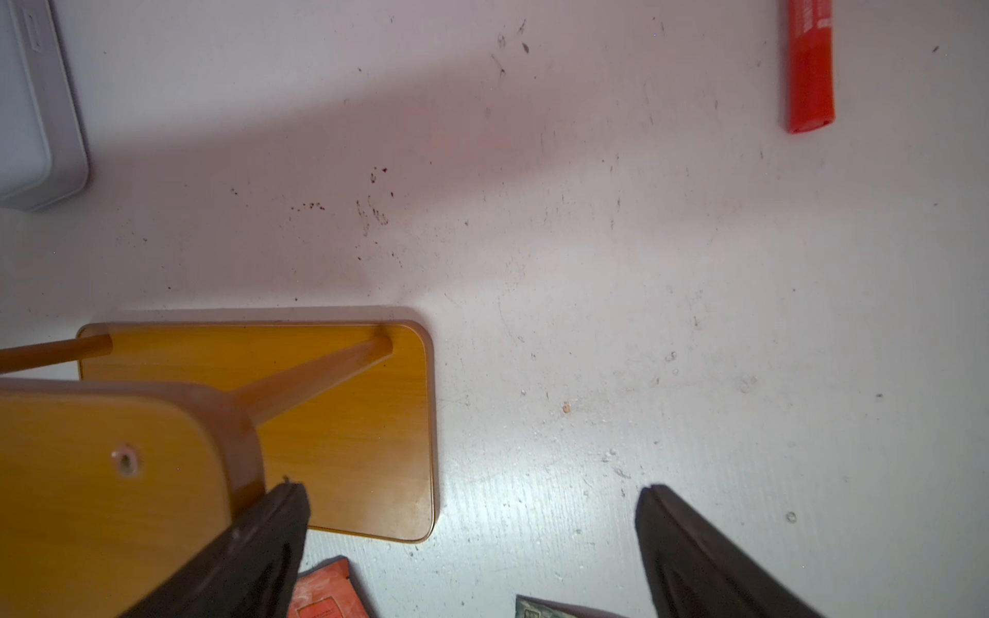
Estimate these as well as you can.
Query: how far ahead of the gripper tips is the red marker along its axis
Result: About 12.3 centimetres, forward only.
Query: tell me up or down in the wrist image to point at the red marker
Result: Shift up.
